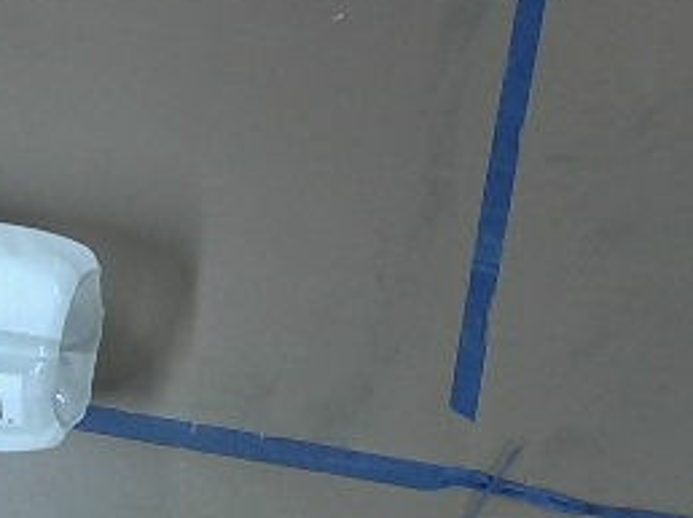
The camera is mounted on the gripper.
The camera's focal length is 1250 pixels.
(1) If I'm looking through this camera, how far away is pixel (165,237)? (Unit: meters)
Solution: 0.446 meters
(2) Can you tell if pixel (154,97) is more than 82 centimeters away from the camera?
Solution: no
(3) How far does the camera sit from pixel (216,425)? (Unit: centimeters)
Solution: 44.5 centimeters
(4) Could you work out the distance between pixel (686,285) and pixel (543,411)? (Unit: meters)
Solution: 0.066 meters
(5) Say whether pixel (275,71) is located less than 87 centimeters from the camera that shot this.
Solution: yes
